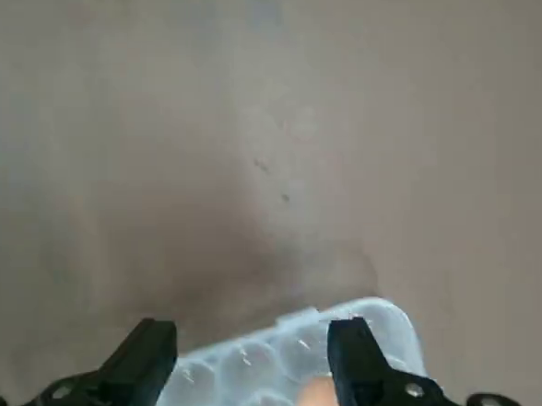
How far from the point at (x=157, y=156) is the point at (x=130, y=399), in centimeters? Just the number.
21.3

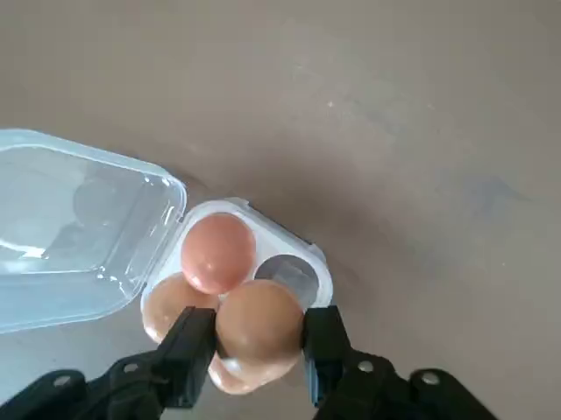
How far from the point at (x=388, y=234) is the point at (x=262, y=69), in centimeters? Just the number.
13.6

